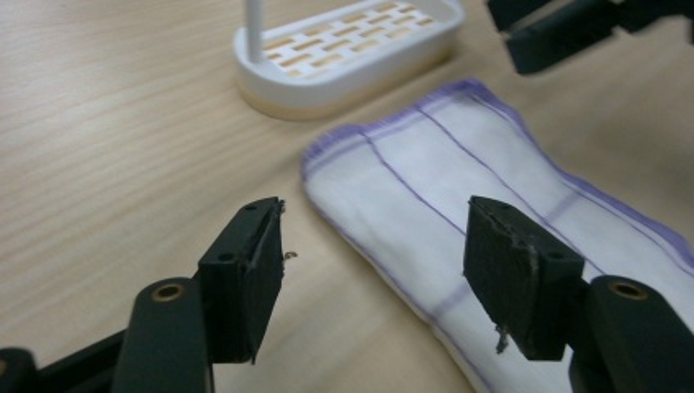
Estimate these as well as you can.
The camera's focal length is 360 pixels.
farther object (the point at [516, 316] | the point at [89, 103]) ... point at [89, 103]
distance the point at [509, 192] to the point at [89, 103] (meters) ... 0.22
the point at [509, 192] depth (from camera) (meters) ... 0.19
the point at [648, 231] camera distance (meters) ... 0.18
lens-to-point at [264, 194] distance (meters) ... 0.17
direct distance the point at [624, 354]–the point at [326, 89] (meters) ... 0.16
